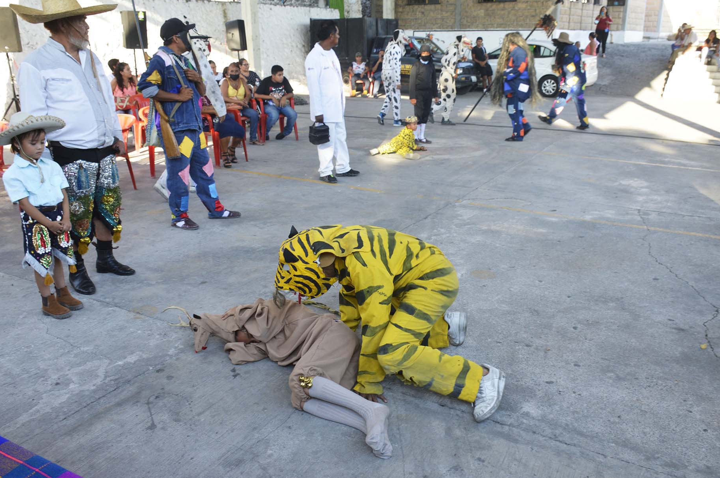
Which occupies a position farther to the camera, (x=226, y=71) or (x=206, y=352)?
(x=226, y=71)

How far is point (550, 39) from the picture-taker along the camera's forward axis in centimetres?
1745

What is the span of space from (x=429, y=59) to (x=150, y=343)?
299 inches

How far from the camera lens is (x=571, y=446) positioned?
8.78 feet

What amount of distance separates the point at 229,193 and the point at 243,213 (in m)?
0.92

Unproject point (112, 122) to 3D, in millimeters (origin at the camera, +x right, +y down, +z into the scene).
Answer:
(-1785, -845, 4301)

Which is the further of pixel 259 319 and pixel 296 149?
pixel 296 149

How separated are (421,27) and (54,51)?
2180 centimetres

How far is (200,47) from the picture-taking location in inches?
227

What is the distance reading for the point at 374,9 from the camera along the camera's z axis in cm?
2484

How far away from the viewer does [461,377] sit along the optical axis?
9.64 feet

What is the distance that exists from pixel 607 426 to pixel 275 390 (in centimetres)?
165

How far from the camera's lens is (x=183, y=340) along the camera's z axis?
3.63 meters

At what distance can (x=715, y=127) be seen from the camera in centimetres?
1150

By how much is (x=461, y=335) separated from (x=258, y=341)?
3.92 ft

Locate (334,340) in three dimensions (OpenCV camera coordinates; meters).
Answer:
(-0.13, 0.53, 3.08)

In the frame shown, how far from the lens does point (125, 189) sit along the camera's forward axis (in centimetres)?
733

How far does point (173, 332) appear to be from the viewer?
3729 mm

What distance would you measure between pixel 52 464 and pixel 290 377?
1088 mm

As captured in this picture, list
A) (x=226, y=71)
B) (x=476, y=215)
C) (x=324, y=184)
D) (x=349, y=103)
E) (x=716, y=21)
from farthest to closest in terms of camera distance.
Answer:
(x=716, y=21)
(x=349, y=103)
(x=226, y=71)
(x=324, y=184)
(x=476, y=215)

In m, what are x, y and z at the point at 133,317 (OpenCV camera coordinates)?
(-1.50, 0.52, 3.93)

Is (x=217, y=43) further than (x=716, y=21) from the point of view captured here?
No

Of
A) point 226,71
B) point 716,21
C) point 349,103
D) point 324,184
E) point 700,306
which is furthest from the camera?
point 716,21
